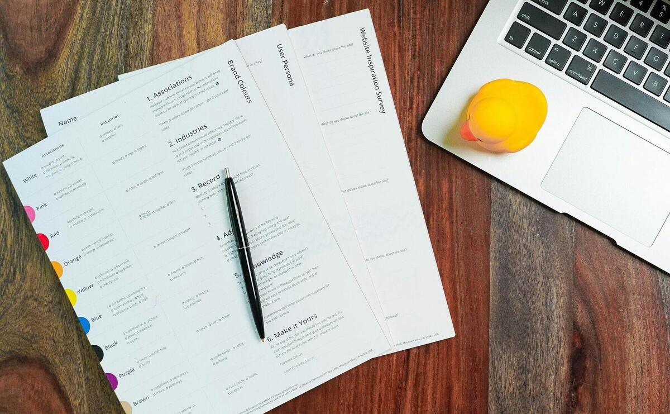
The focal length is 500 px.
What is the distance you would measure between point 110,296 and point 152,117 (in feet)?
0.62

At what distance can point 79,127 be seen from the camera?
511 mm

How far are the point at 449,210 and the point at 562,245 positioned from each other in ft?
0.42

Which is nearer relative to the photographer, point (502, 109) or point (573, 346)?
point (502, 109)

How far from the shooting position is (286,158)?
1.71ft

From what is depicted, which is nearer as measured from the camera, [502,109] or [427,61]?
[502,109]

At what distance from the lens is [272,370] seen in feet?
1.71

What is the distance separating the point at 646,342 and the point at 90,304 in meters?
0.59

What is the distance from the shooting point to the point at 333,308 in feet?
1.72

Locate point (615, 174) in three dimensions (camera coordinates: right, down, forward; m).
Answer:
(0.29, -0.03, 0.52)

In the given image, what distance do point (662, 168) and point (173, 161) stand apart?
1.65 feet

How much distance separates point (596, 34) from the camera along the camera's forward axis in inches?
19.8

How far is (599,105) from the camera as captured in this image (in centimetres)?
51

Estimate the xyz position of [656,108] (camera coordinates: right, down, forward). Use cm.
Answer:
(33, -10, 51)

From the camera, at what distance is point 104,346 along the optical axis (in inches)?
20.2

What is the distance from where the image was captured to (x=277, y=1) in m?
0.54

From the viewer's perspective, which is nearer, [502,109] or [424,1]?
[502,109]

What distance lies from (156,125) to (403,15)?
0.29 m

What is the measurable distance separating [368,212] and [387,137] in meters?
0.08

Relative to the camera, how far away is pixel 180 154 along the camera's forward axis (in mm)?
514

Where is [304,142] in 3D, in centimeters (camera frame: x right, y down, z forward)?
(-3, -7, 53)
